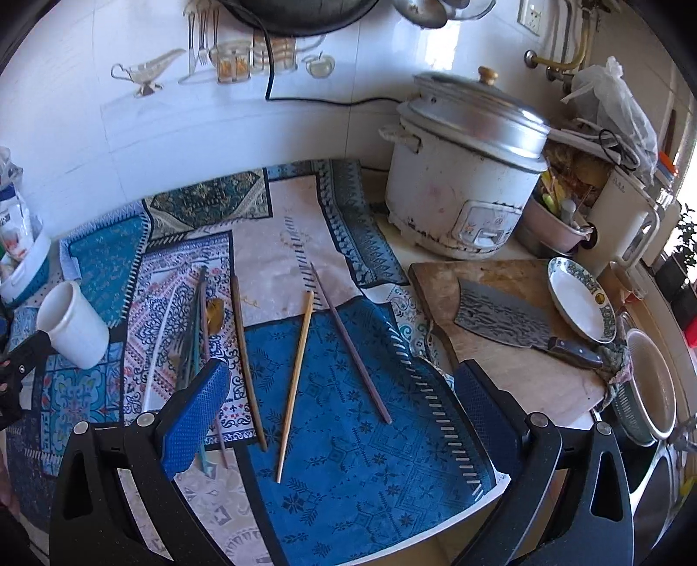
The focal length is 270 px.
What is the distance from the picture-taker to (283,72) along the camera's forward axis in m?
0.316

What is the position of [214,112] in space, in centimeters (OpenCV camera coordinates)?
(-20.3, -28.3, 33.3)

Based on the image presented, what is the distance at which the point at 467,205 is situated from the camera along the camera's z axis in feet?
1.057

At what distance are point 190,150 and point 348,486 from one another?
1.726 ft

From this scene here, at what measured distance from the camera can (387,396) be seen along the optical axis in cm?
27.4

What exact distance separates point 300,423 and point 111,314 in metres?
0.321

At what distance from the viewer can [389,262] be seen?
40.7cm

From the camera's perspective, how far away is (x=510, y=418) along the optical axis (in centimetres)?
6.9

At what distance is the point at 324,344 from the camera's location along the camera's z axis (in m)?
0.308

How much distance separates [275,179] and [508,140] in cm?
38.7

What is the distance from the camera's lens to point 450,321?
0.322 metres

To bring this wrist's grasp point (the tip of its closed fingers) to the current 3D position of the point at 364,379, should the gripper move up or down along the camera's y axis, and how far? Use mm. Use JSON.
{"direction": "down", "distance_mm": 64}

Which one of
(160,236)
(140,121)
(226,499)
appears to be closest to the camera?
(226,499)

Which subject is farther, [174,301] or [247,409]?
[174,301]

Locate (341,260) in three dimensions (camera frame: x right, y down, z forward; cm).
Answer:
(0.1, -4.0, 38.6)

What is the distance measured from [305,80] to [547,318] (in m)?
0.538

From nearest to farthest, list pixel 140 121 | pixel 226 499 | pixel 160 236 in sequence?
pixel 226 499 < pixel 140 121 < pixel 160 236

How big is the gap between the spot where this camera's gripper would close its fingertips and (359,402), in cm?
16.3

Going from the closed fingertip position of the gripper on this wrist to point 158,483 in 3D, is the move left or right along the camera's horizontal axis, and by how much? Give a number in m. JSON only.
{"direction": "left", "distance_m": 0.047}

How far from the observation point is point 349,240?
0.433m

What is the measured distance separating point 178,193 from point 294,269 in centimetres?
26.8

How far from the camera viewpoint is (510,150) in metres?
0.256

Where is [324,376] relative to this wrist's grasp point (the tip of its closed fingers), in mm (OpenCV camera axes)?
(-19, 60, 153)

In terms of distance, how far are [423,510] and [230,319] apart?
0.312 m

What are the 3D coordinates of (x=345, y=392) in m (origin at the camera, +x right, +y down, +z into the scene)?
(0.005, 0.112, 0.273)

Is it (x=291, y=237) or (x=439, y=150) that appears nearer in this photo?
(x=439, y=150)

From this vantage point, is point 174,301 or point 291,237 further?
point 291,237
